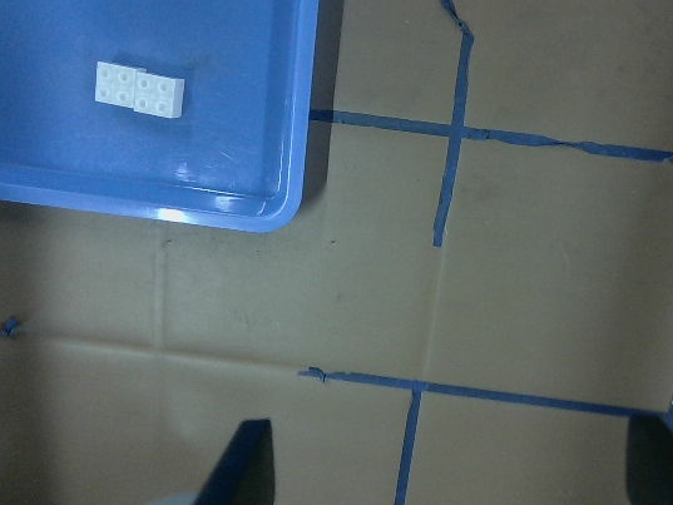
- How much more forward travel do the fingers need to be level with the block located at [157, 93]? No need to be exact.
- 0.33 metres
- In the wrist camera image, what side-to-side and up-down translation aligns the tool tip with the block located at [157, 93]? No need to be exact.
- left by 0.21 metres, up by 0.12 metres
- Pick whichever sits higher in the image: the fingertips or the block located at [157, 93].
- the block located at [157, 93]
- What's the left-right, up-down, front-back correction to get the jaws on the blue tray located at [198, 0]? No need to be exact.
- left by 0.18 metres, up by 0.20 metres, forward by 0.34 metres
